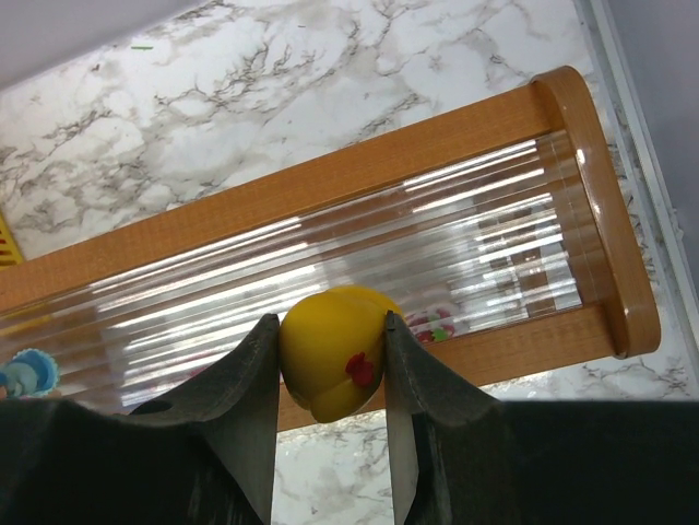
pixel (x=589, y=165) rearward offset from pixel (x=202, y=474): 7.7 centimetres
depth to pixel (x=172, y=381): 20.9 centimetres
range pixel (x=172, y=381) to pixel (x=93, y=396): 4.4 centimetres
range to pixel (x=93, y=396): 21.4 centimetres
distance from camera to pixel (x=282, y=269): 19.4 centimetres
estimated depth of pixel (x=62, y=294): 19.9 centimetres
